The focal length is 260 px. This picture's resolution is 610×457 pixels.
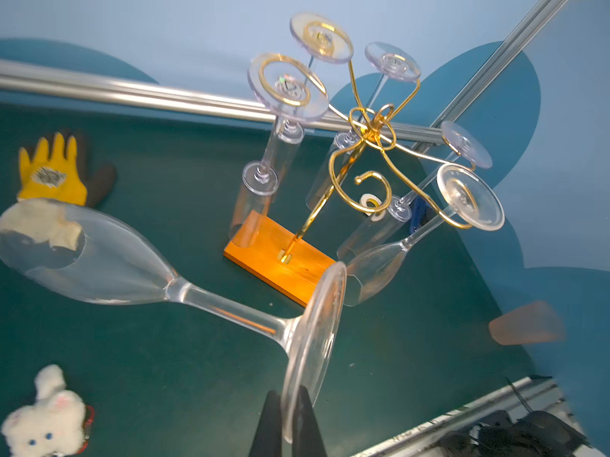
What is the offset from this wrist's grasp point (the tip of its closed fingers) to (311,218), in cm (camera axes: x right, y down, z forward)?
(1.6, -7.1, 30.5)

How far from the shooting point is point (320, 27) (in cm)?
29.1

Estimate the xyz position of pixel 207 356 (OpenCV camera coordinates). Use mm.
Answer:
(-159, 194, 387)

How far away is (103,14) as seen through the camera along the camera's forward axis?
1.415 feet

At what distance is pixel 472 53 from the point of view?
2.458ft

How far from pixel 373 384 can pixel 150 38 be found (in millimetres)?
725

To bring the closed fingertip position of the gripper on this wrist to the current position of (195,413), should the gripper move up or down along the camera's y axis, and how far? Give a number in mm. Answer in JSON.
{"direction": "down", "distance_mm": 196}

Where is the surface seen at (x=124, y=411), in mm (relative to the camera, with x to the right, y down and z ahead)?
(-251, 236, 314)

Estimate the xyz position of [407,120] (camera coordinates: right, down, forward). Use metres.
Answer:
(0.318, -0.313, 0.877)

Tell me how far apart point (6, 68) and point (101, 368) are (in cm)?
49.6

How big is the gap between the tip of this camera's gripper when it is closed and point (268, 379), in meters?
0.37

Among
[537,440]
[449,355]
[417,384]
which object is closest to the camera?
[537,440]

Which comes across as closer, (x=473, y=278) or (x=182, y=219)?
(x=182, y=219)

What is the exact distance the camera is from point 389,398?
47.1 cm

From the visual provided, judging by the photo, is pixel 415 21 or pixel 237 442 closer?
pixel 237 442

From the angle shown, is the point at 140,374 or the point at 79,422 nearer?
the point at 79,422

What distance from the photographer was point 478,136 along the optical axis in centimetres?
81.6

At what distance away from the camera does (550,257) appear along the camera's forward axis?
671 mm

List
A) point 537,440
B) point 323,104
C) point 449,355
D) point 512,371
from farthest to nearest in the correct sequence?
point 512,371, point 449,355, point 537,440, point 323,104

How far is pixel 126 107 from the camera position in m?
0.56

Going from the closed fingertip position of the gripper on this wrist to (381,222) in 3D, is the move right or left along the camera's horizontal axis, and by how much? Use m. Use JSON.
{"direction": "right", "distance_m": 0.121}

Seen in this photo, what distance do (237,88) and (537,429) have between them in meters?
0.81

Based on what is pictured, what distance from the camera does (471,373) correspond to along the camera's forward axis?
0.57 m

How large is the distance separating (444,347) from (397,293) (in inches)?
5.67

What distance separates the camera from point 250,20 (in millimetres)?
514

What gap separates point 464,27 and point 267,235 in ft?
2.14

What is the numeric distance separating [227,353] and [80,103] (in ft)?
1.84
